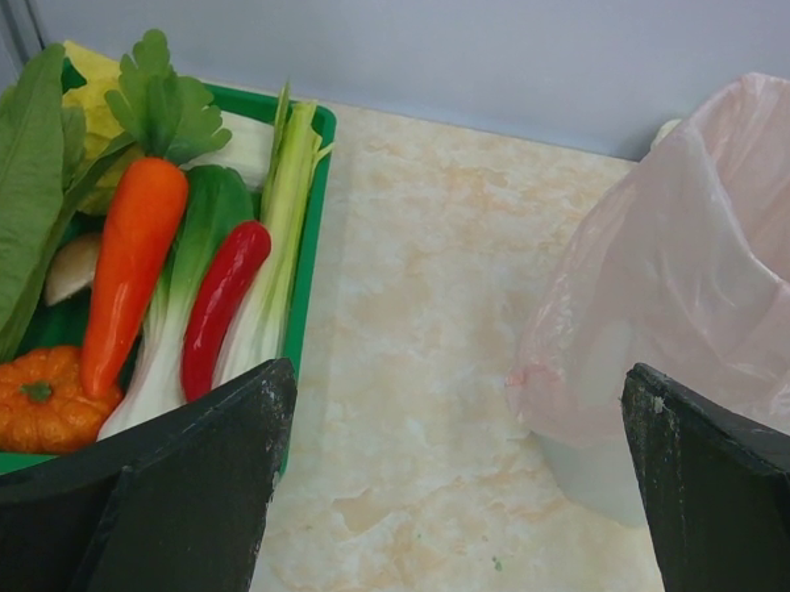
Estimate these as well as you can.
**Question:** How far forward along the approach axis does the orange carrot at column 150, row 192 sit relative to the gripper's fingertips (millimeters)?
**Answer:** 229 mm more.

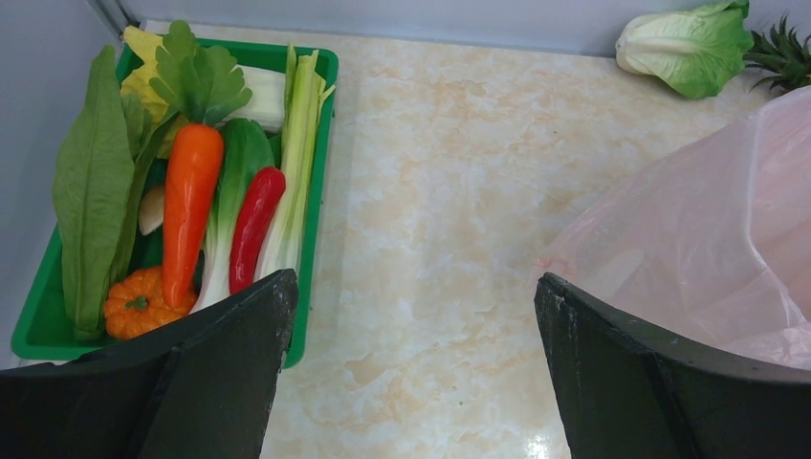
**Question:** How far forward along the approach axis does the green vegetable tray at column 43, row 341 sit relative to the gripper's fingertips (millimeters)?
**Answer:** 76 mm more.

